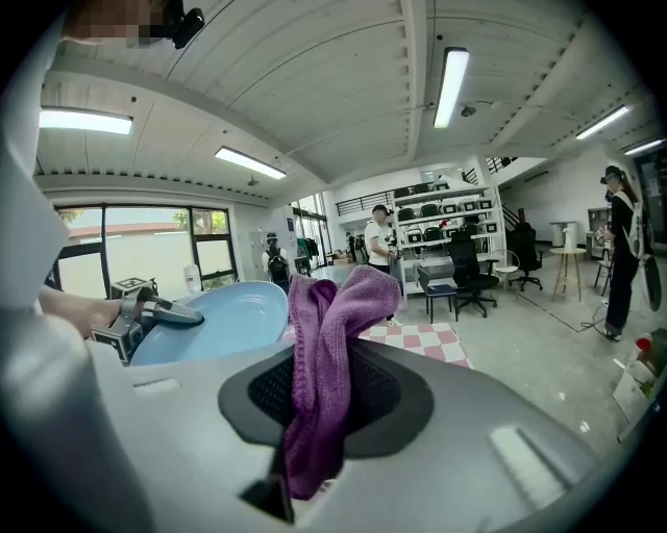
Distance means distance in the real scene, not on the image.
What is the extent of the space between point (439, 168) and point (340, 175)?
575.0 cm

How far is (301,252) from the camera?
5.192 metres

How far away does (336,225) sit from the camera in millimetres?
6014

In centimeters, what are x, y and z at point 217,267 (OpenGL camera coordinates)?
(-251.6, -12.3, -310.1)

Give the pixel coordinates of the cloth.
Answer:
(322, 360)

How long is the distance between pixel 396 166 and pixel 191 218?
14.518 feet

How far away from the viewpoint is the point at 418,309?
2.180m

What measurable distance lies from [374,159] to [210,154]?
3.043 m

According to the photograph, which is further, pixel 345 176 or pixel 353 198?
pixel 353 198

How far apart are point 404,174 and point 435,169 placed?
184.0 cm

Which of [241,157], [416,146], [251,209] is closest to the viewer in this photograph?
[241,157]

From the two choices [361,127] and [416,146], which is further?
[416,146]

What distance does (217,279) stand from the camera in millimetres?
3061

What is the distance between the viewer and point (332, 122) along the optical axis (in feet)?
5.803

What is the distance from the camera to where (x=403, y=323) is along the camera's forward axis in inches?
76.37

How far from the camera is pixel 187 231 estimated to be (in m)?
2.514

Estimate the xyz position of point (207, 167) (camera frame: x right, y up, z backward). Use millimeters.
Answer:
(-2074, 1612, -2048)

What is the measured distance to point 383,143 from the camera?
2.362 m

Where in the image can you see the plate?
[214,321]
